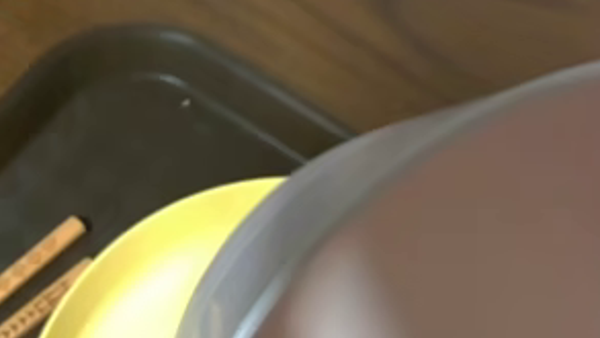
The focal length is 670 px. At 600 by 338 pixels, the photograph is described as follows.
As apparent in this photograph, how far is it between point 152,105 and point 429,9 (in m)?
0.13

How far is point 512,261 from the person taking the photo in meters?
0.13

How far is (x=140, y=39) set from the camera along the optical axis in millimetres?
268

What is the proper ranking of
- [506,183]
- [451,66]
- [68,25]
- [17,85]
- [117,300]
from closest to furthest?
[506,183], [117,300], [17,85], [68,25], [451,66]

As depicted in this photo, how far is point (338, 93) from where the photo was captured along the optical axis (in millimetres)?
286

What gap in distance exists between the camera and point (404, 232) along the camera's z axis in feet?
0.41

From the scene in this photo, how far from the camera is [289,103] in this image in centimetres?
26.7

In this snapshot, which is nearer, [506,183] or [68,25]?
[506,183]

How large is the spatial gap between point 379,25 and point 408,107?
42 mm

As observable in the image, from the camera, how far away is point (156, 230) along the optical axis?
0.717 feet

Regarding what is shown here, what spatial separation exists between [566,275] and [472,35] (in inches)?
7.82

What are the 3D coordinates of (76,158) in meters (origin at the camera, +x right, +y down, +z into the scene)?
(-0.084, -0.004, 0.242)

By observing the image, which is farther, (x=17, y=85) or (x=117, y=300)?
(x=17, y=85)

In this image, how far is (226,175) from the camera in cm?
25.3

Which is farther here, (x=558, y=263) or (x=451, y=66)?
(x=451, y=66)

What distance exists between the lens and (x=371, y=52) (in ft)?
0.98

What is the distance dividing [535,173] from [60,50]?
19.2cm

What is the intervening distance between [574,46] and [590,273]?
0.701 ft

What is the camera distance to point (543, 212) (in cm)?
12.9

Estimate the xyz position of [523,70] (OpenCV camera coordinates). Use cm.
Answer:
(9.1, -4.0, 31.3)

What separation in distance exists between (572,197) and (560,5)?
0.23m

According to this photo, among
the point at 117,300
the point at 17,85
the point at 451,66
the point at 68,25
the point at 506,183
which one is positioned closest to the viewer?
the point at 506,183

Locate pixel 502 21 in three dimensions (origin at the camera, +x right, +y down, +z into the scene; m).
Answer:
(0.085, -0.063, 0.324)
